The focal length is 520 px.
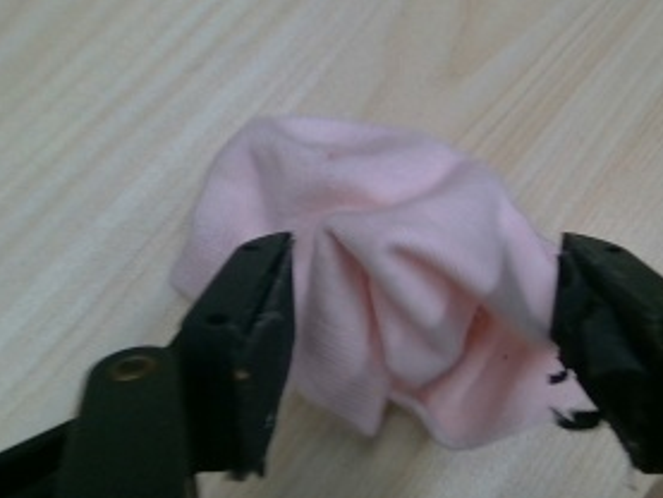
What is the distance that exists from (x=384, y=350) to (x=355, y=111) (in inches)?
3.11

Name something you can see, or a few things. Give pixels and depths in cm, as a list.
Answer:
- crumpled pink sock (379, 199): 9.8 cm

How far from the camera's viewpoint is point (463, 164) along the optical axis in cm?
10.3

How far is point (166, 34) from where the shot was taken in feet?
0.499

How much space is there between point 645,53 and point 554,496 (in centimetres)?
13.8

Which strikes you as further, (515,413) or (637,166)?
(637,166)

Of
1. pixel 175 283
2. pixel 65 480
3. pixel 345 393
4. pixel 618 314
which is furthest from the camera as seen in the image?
pixel 175 283

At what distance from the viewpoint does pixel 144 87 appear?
14.8cm

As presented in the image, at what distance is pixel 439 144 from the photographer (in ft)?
0.356

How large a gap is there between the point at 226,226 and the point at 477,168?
0.054 m

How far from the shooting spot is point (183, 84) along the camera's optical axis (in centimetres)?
14.9

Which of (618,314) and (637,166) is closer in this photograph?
(618,314)

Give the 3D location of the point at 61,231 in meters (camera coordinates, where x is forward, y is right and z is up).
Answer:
(0.139, -0.068, 0.005)

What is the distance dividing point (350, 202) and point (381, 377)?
0.034 meters

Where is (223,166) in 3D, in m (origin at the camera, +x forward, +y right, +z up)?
(0.126, -0.025, 0.020)

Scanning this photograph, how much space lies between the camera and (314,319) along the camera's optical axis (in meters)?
0.097

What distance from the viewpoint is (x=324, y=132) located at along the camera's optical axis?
128 millimetres

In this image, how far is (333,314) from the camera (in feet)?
0.312
